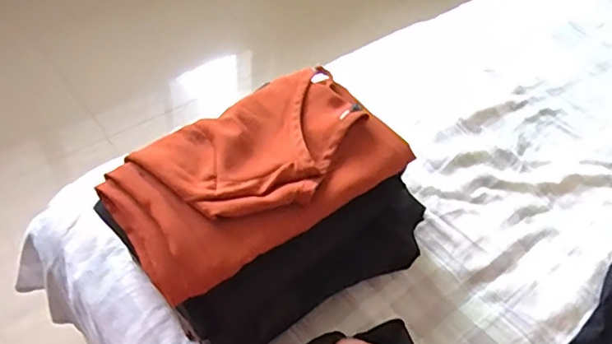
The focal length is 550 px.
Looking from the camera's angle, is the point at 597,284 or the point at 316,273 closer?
the point at 316,273

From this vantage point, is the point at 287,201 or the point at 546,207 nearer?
the point at 287,201

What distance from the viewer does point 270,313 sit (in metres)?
0.486

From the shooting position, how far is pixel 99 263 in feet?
1.988

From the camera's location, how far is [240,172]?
1.645ft

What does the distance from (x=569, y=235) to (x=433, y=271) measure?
0.190m

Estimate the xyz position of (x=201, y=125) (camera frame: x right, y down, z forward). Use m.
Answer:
(-0.101, -0.045, 0.530)

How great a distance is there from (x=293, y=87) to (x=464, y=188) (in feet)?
0.849

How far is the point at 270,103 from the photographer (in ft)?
1.895

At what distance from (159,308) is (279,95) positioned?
25.4 centimetres

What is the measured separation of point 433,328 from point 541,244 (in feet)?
0.615

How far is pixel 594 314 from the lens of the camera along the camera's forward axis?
1.888 ft

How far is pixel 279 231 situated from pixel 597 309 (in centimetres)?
35.9

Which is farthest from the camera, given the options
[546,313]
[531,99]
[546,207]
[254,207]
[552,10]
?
[552,10]

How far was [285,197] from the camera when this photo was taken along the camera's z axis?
48.5 cm

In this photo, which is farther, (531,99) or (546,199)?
(531,99)

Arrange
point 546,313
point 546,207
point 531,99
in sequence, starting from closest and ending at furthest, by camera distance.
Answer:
point 546,313, point 546,207, point 531,99

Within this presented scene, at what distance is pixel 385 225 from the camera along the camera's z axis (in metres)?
0.545

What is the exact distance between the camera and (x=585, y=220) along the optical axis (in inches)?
26.67

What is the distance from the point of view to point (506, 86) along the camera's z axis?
83.7 cm

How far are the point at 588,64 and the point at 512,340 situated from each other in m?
0.556

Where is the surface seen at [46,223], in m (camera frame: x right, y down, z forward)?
(-0.326, 0.065, 0.690)

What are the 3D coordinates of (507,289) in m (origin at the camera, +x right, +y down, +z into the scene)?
(0.217, 0.127, 0.593)
